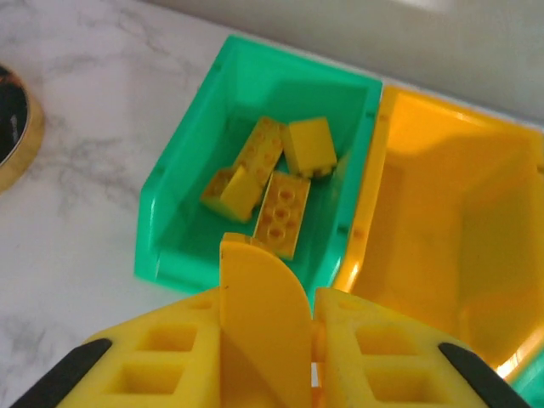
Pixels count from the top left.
Question: Is the yellow brick near column 233, row 193 narrow enough for gripper fingers that max out at 90 mm?
Answer: yep

Question: If the robot picked up the yellow-orange bin near column 452, row 246, would it need to carry it left or right to reach the yellow lego near column 284, row 203?
Answer: left

Question: Which way must the yellow brick near column 233, row 193 move to reach the yellow-orange bin near column 452, row 246, left or right?
Answer: right

